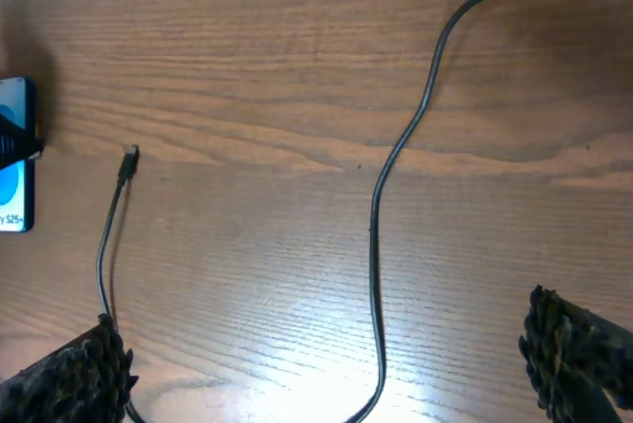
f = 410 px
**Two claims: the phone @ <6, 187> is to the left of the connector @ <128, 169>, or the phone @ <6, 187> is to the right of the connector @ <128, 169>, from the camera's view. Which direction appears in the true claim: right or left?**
left

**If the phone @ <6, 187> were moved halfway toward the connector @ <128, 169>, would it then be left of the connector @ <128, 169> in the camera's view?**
yes

